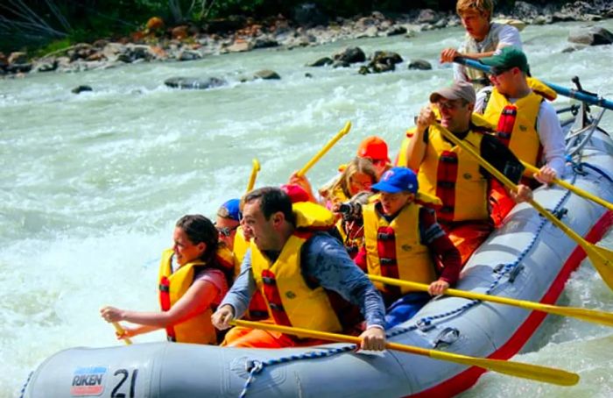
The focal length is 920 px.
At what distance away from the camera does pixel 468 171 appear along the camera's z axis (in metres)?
4.34

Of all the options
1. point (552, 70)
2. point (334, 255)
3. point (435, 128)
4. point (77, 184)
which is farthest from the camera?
point (552, 70)

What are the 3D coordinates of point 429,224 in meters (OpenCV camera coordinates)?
(0.51, 0.11, 3.82)

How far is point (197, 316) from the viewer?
3.63 meters

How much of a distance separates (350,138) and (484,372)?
5.67 metres

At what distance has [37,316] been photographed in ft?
17.8

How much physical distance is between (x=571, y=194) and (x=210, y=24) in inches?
616

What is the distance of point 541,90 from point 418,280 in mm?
1745

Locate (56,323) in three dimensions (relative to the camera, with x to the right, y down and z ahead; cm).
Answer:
(-145, 72, 531)

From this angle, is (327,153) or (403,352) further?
(327,153)

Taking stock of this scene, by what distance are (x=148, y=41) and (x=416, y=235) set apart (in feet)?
52.8

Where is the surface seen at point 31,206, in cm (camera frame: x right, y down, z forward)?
(-236, 6, 785)

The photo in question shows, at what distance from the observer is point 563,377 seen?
11.3 feet

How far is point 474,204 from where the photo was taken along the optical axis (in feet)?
14.4

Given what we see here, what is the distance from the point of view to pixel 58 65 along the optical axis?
17.1m

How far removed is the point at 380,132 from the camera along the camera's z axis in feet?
30.4

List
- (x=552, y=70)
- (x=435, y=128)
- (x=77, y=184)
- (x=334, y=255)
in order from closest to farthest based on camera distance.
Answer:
(x=334, y=255) → (x=435, y=128) → (x=77, y=184) → (x=552, y=70)

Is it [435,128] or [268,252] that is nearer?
[268,252]

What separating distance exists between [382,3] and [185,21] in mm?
4513

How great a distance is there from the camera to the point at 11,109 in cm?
1284

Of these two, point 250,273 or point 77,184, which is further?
point 77,184

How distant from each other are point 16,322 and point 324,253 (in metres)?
2.72

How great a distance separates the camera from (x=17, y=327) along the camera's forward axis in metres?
5.25
